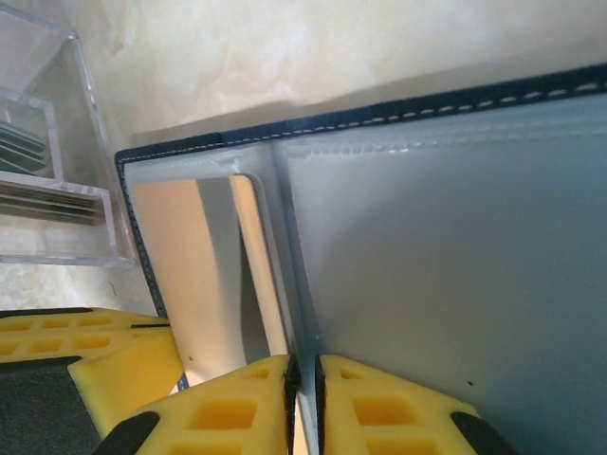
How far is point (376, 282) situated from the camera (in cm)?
7.7

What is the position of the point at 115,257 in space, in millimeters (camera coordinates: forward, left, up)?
(156, 79, -11)

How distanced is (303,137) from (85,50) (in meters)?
0.112

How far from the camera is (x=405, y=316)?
2.92 inches

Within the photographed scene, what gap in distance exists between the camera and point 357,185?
74 mm

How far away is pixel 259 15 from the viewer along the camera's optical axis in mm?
84

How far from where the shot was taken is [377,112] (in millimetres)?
71

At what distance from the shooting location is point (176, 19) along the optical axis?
4.03 inches

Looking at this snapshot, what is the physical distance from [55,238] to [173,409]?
0.174 m

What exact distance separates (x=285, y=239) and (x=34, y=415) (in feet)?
0.263

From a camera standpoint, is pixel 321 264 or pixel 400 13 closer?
pixel 400 13

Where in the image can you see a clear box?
[100,171]

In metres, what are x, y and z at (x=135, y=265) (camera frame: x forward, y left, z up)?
(0.160, 0.073, -0.015)

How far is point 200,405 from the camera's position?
68 millimetres

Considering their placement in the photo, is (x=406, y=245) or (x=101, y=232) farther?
(x=101, y=232)

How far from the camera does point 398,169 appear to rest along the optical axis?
68 mm

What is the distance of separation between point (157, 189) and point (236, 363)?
0.055 m

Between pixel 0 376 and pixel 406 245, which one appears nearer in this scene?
pixel 406 245
